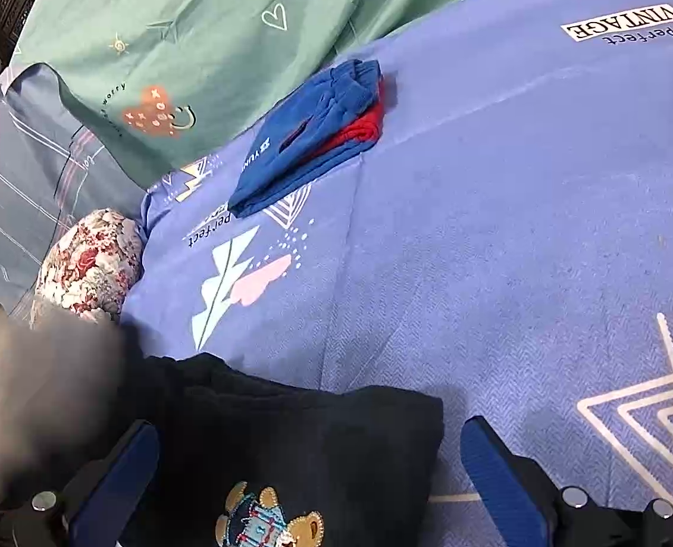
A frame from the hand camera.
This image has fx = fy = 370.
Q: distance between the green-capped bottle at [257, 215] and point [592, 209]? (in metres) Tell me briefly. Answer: I don't see a green-capped bottle.
Is point [548, 93] or the purple bedsheet at [556, 228] the nearer one? Tell me briefly. Answer: Should be the purple bedsheet at [556, 228].
